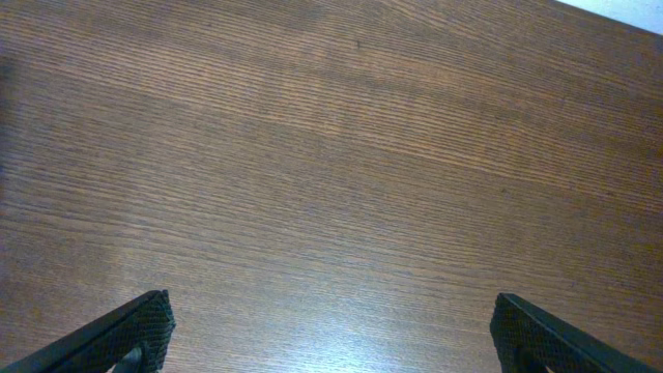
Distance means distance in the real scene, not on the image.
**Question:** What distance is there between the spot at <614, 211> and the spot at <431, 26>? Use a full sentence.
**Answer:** The spot at <614, 211> and the spot at <431, 26> sit about 23.0cm from each other.

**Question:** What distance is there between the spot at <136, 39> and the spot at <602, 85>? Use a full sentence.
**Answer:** The spot at <136, 39> and the spot at <602, 85> sit about 37.6cm from each other.

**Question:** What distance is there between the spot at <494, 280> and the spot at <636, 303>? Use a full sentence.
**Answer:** The spot at <494, 280> and the spot at <636, 303> sit about 14.5cm from each other.

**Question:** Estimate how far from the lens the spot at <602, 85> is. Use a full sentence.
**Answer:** Measured from the camera, the spot at <602, 85> is 29.1cm away.

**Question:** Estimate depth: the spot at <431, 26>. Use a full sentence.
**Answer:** Seen from the camera, the spot at <431, 26> lies at a depth of 26.3cm.

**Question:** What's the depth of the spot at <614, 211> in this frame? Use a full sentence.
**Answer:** Measured from the camera, the spot at <614, 211> is 29.5cm away.

